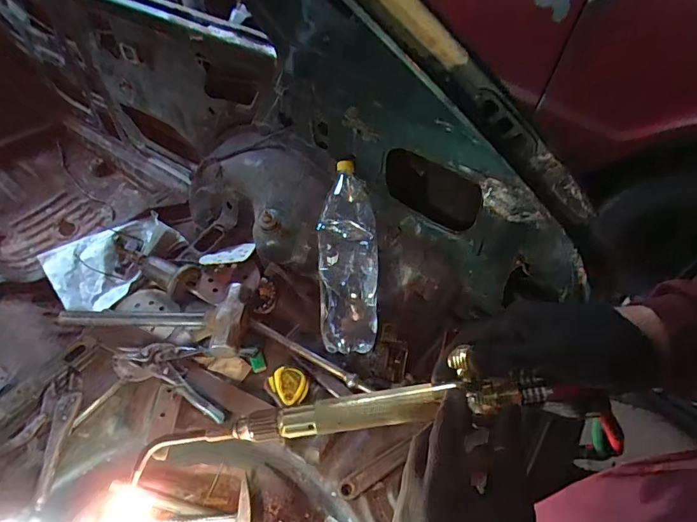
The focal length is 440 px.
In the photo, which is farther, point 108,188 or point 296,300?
point 108,188

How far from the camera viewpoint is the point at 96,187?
69.06 inches

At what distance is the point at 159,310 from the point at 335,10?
23.91 inches

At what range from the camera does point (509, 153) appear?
21.99 inches

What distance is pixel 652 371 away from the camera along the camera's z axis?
32.8 cm

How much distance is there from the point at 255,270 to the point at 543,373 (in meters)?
0.626

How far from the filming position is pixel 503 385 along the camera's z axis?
1.123 feet

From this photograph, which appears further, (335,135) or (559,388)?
(335,135)

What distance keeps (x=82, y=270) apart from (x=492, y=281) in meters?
1.127

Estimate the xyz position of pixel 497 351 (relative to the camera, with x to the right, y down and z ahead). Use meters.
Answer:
(0.119, 0.072, 0.348)

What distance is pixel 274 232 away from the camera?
0.800 metres

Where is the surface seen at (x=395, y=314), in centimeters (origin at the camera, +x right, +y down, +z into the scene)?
(9.2, 10.5, 84.9)

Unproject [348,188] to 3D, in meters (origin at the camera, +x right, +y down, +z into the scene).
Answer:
(0.001, -0.139, 0.835)

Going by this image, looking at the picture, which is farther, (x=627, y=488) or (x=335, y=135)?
(x=335, y=135)

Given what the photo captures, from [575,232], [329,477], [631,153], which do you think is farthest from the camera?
[631,153]

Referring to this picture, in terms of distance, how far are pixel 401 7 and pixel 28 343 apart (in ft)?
3.629

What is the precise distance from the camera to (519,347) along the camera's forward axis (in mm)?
346

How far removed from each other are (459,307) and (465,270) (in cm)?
8.0

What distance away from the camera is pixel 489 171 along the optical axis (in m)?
0.600

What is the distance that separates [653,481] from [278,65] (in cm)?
83.0

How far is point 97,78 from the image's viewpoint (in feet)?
4.899

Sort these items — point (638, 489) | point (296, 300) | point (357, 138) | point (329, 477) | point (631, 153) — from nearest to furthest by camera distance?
1. point (638, 489)
2. point (329, 477)
3. point (357, 138)
4. point (296, 300)
5. point (631, 153)

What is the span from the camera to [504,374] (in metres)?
0.341
